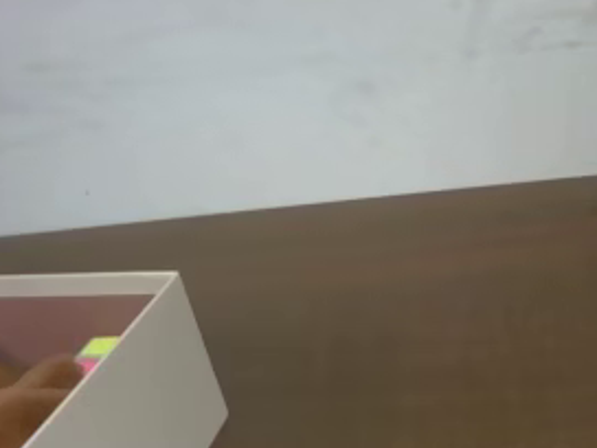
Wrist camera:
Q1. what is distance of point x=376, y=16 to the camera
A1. The distance between the lens and point x=376, y=16 is 56.7 cm.

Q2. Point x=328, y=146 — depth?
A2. The depth of point x=328, y=146 is 62.1 cm.

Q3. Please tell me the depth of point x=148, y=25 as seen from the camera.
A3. Relative to the camera, point x=148, y=25 sits at a depth of 60.7 cm.

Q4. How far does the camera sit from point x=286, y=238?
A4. Judging by eye, point x=286, y=238 is 59.6 cm from the camera.

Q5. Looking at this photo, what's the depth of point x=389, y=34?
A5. Judging by eye, point x=389, y=34 is 57.0 cm from the camera.

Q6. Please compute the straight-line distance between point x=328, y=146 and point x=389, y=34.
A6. The actual distance between point x=328, y=146 and point x=389, y=34 is close to 10.8 cm.

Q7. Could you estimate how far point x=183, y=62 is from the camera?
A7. The camera sees point x=183, y=62 at a depth of 61.5 cm.

